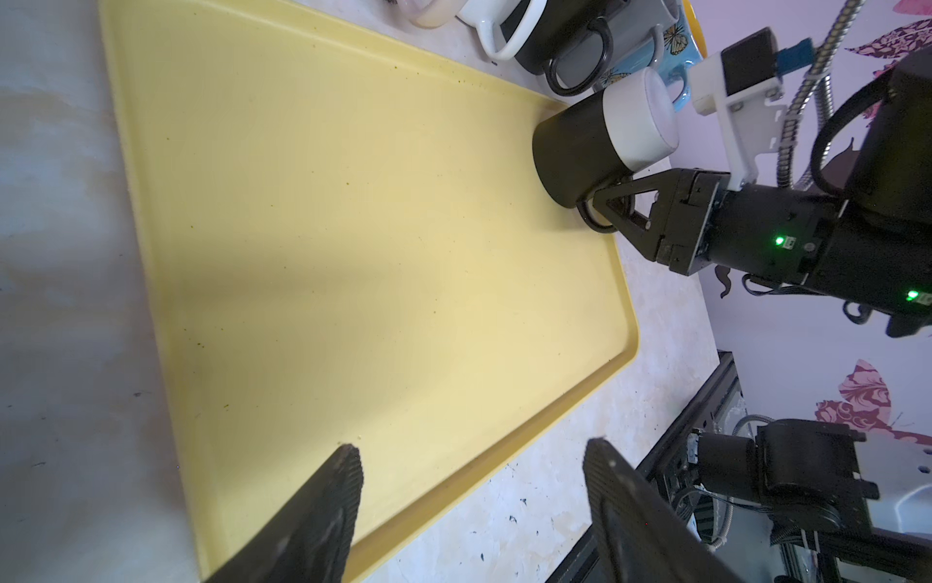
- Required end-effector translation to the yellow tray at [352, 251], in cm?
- Left 6.5cm / up 1.8cm / forward 10.9cm.
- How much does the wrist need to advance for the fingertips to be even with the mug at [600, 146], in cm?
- About 22.9cm.
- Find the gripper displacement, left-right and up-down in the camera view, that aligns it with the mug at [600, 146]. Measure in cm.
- Right 11.2cm / up 5.7cm.
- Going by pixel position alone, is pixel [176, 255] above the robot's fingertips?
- Yes.
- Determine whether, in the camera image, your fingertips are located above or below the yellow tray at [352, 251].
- Below.
